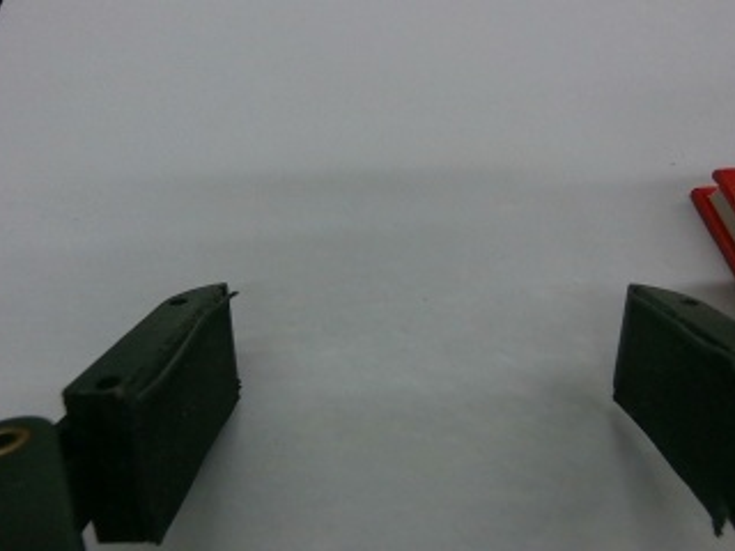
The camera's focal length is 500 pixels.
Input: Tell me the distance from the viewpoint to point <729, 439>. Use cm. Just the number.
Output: 6.3
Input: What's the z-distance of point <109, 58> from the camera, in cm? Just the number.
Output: 15.4
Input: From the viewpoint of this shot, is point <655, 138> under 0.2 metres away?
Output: Yes
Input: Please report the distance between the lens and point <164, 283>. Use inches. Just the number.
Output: 4.5
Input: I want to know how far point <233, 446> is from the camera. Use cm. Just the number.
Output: 9.8
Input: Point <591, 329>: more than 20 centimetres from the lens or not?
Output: No
